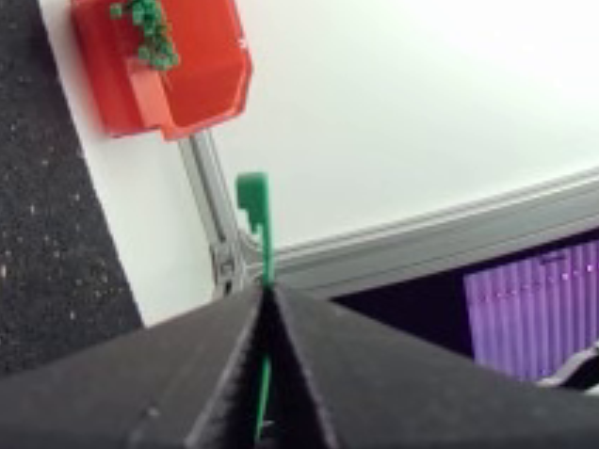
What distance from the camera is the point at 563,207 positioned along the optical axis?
0.882m

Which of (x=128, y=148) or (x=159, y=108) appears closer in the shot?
(x=159, y=108)

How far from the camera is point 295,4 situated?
80.0 centimetres

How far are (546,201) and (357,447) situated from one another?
0.907 meters

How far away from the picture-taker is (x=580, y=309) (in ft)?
9.824

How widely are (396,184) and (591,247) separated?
2345 millimetres

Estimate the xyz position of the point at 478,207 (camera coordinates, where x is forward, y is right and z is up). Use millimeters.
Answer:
(889, 255, 20)

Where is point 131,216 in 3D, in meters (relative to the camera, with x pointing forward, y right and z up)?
(0.586, -0.157, 0.006)

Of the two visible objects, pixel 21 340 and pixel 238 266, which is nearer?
pixel 21 340

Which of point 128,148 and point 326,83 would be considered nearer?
point 128,148

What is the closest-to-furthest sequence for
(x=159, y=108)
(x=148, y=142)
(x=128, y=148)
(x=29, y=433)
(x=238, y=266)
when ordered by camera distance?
(x=29, y=433) → (x=159, y=108) → (x=128, y=148) → (x=148, y=142) → (x=238, y=266)

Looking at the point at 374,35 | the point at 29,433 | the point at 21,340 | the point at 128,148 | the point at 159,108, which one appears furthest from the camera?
the point at 374,35

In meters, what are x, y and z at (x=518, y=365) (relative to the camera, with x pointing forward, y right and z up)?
(3.108, 1.116, -0.746)

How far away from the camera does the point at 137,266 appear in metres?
0.567

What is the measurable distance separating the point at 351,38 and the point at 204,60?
0.725 feet

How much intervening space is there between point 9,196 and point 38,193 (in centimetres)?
3.7

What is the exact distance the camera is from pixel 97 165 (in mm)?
522

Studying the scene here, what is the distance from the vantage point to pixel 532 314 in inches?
118.06

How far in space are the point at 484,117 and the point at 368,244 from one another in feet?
0.788

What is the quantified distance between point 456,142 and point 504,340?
7.950 ft

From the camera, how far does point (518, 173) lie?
893 millimetres

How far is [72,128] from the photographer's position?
0.447m

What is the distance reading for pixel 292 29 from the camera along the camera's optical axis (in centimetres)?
81.3
